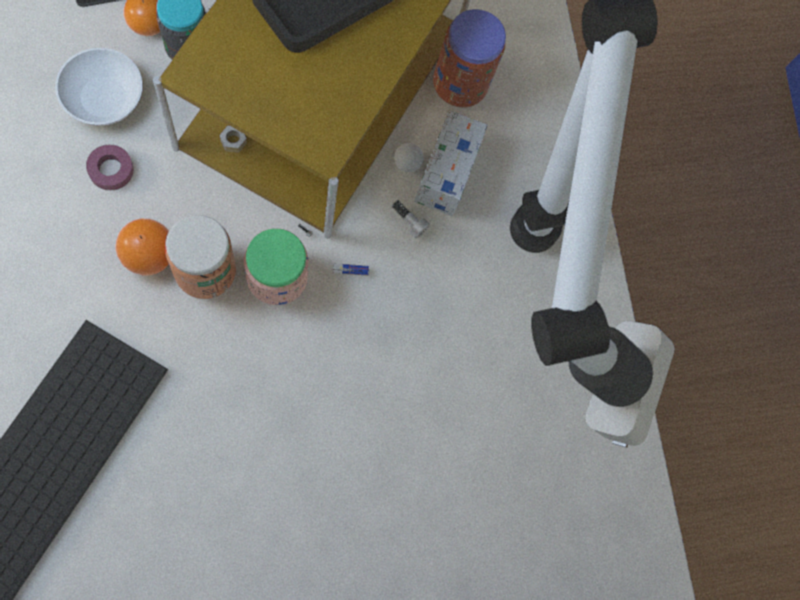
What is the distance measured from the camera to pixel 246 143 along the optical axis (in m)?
1.392

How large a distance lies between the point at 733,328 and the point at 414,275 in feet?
3.637

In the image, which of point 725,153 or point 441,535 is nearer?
point 441,535

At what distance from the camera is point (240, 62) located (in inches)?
47.84

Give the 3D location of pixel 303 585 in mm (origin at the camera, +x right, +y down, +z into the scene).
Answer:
(-125, 371, 1253)

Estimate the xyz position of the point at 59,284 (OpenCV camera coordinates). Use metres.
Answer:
(-0.467, -0.021, 1.322)

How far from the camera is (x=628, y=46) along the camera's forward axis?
0.981 meters

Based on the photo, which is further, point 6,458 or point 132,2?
point 132,2

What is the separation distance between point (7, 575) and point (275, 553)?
13.07 inches

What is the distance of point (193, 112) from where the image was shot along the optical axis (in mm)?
1410

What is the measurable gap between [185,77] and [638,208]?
1339 mm

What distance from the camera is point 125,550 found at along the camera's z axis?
1.240m

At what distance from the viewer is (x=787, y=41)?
2.421m

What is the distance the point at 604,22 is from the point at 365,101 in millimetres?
352

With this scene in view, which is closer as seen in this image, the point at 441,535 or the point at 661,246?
the point at 441,535

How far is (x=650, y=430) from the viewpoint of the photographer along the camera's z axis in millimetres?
1358

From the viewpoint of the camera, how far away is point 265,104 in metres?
1.204
